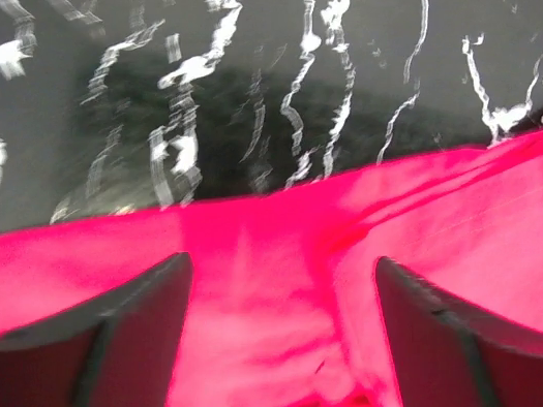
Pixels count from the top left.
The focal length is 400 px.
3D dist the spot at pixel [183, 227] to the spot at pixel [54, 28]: 10.3 centimetres
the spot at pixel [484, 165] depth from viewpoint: 19.5 centimetres
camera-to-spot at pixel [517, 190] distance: 19.6 centimetres
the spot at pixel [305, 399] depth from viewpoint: 20.3 centimetres
